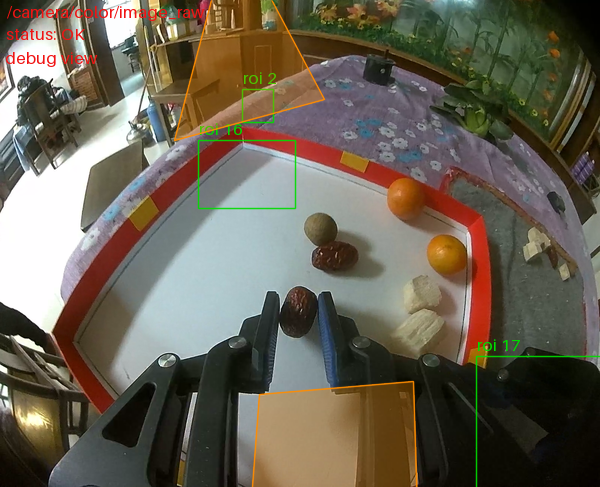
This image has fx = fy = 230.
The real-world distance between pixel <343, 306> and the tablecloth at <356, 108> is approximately 31 cm.
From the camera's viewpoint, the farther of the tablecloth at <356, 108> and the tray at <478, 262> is the tablecloth.
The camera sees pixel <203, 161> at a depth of 19 cm.
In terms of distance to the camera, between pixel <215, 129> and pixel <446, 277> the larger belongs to pixel <215, 129>.
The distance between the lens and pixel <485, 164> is 27 cm.
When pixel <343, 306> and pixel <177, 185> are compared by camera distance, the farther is pixel <177, 185>.
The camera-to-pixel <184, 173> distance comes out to 18 cm.
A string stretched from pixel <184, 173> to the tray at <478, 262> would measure 26 cm.
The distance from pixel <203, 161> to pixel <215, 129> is 8 cm.
